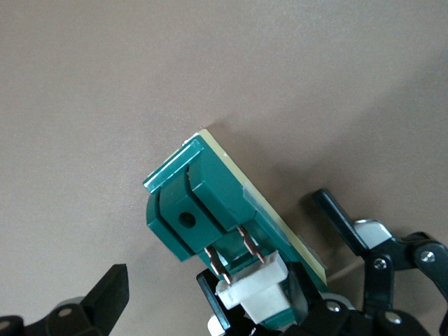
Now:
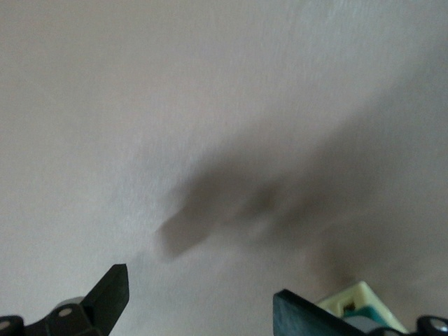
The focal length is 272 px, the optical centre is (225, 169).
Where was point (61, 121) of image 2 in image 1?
out of view
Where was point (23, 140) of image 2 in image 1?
out of view
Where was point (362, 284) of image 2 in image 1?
[203, 129]
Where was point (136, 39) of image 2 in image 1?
out of view
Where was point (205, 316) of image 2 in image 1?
[87, 182]
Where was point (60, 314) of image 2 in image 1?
on the gripper
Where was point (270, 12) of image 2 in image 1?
out of view
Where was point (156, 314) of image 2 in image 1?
[47, 186]
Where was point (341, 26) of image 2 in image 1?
out of view
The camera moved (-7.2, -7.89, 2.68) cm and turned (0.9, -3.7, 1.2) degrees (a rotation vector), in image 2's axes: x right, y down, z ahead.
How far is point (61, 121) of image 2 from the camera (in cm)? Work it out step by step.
Match in image 1: out of view, so can't triangulate
Depth ≈ 15.6 cm
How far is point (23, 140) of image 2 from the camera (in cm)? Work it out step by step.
Match in image 1: out of view, so can't triangulate
Depth ≈ 16.7 cm
